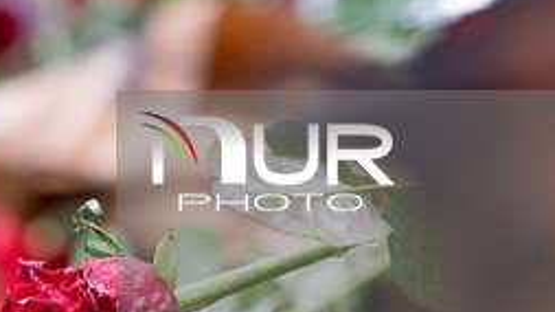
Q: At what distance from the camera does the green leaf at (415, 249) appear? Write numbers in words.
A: forty-nine centimetres
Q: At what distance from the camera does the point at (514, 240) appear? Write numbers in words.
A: forty-nine centimetres
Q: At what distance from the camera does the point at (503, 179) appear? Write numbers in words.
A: forty-nine centimetres
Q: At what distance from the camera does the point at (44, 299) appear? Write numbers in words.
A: forty-nine centimetres
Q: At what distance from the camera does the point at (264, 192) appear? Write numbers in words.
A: forty-nine centimetres
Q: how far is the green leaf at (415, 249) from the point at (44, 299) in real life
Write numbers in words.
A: ten centimetres
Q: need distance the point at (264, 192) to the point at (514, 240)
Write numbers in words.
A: seven centimetres
